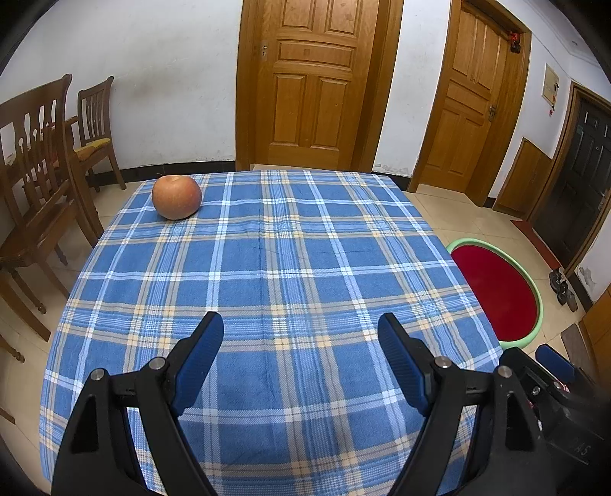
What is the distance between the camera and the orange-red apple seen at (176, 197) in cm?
Somewhere near 28.3 centimetres.
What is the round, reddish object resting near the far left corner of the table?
An apple
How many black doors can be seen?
There is one black door.
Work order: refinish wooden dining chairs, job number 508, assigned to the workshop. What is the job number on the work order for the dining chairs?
508
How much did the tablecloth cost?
Can't tell from the photo
